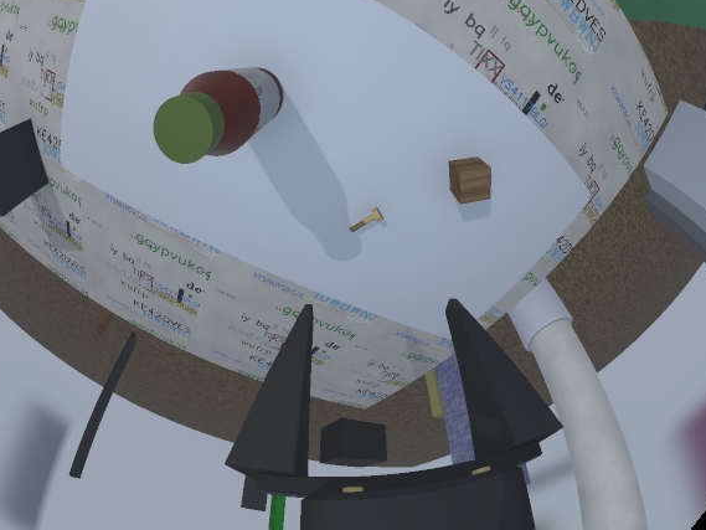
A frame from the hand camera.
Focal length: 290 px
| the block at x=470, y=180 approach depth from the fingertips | 0.102 m. |
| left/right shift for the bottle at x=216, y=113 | 0.071 m to the left. |
